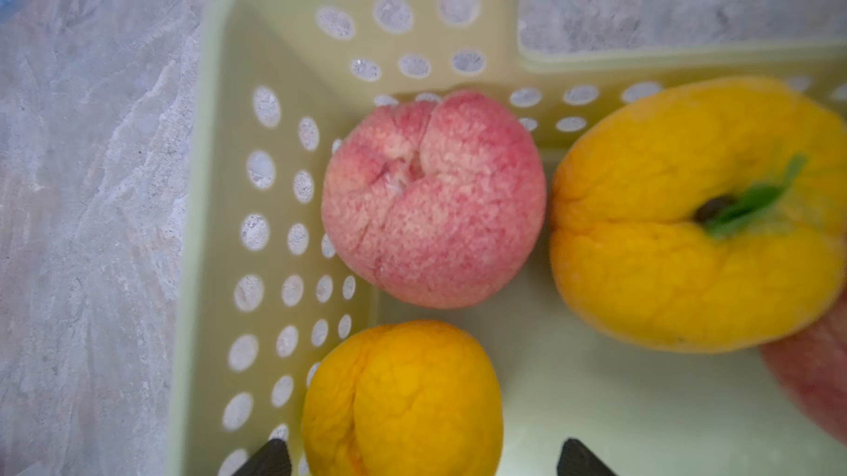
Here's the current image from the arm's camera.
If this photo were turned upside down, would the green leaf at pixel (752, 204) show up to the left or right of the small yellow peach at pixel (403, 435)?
left
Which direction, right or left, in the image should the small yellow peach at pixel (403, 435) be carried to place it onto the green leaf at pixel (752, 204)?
right
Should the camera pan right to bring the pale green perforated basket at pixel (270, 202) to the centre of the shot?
no
